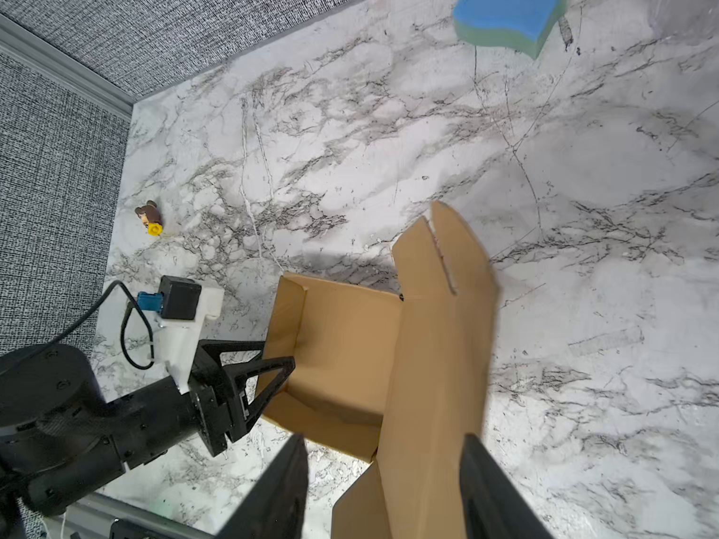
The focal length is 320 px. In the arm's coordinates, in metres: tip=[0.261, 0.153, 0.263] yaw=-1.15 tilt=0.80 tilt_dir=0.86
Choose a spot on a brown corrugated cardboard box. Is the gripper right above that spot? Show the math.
Brown corrugated cardboard box: pixel (387, 335)
Going straight down, the gripper lands at: (483, 384)
Error right in the image: about -0.101 m
Error up in the image: about 0.048 m
Image right, in the arm's axes = (cos(yaw), sin(yaw)) = (cos(-1.15), sin(-1.15)) = (0.408, -0.913)
Image up, in the arm's axes = (-sin(yaw), cos(yaw)) = (0.913, 0.408)
Move = error right * image right + error up * image up = -0.101 * (0.408, -0.913) + 0.048 * (0.913, 0.408) = (0.003, 0.112) m
Target = tip + move = (0.261, 0.153) + (0.003, 0.112) = (0.264, 0.265) m
Distance to move = sqrt(0.003^2 + 0.112^2) = 0.112 m
Lined up (within 0.02 m)? 0.112 >= 0.02, so no
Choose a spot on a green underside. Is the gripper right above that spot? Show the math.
Green underside: pixel (491, 38)
Going straight down, the gripper lands at: (483, 384)
Error right in the image: about 0.042 m
Error up in the image: about 0.356 m
Image right, in the arm's axes = (cos(yaw), sin(yaw)) = (cos(-1.15), sin(-1.15)) = (0.408, -0.913)
Image up, in the arm's axes = (-sin(yaw), cos(yaw)) = (0.913, 0.408)
Move = error right * image right + error up * image up = 0.042 * (0.408, -0.913) + 0.356 * (0.913, 0.408) = (0.342, 0.107) m
Target = tip + move = (0.261, 0.153) + (0.342, 0.107) = (0.603, 0.260) m
Distance to move = sqrt(0.342^2 + 0.107^2) = 0.358 m
Lined up (within 0.02 m)? 0.358 >= 0.02, so no
